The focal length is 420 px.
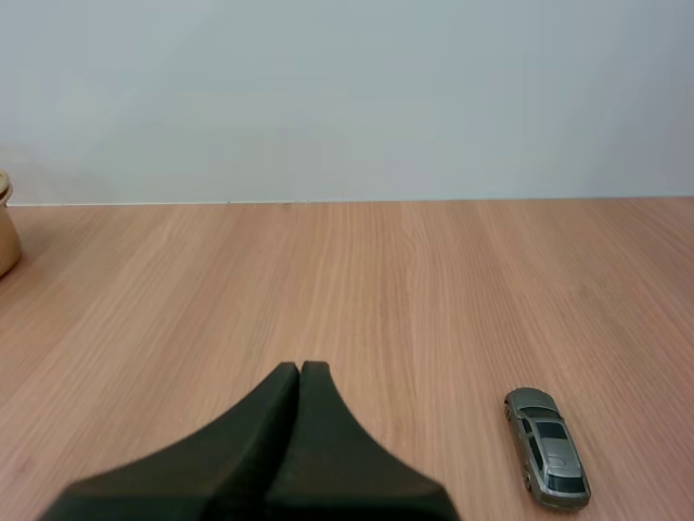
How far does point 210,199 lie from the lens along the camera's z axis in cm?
49.7

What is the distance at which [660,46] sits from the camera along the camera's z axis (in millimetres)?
382

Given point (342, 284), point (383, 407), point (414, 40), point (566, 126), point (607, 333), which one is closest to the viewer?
point (383, 407)

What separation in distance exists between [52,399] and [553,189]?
495 millimetres

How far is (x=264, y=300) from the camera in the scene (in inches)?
13.68

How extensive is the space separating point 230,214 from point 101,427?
0.893 feet

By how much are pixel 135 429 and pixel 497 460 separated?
21.1cm

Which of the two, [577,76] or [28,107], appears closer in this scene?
[577,76]

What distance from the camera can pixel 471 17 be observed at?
375 mm

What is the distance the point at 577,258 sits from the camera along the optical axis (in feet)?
1.232

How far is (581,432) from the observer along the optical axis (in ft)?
0.779

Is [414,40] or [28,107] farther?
[28,107]

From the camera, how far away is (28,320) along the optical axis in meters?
0.337

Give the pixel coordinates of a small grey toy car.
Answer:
(549, 447)

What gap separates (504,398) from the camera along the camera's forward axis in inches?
10.18

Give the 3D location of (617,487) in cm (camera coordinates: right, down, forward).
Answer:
(13.6, 11.4, 21.2)

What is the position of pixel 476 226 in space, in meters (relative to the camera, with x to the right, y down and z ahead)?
(0.130, -0.039, 0.430)

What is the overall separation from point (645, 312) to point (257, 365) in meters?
0.292
